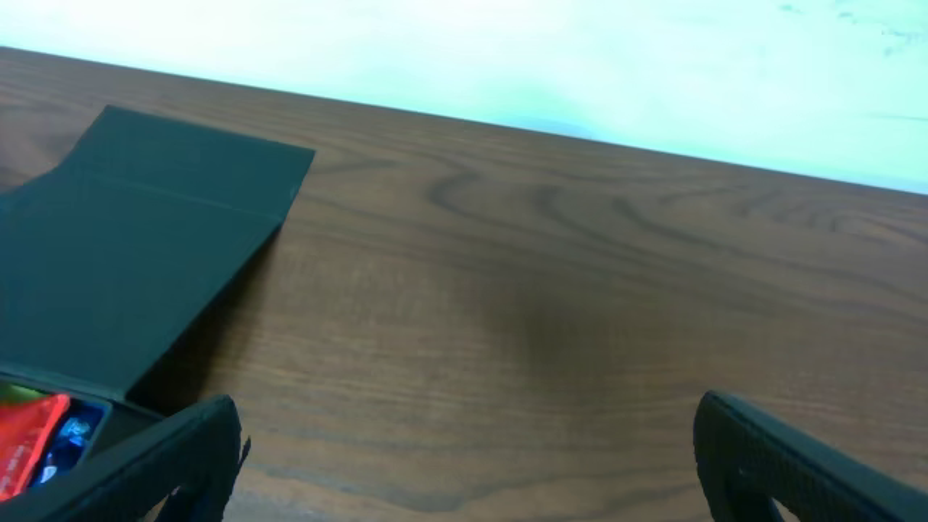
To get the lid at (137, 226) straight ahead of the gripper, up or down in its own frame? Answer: Down.
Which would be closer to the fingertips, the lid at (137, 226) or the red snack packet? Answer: The red snack packet.
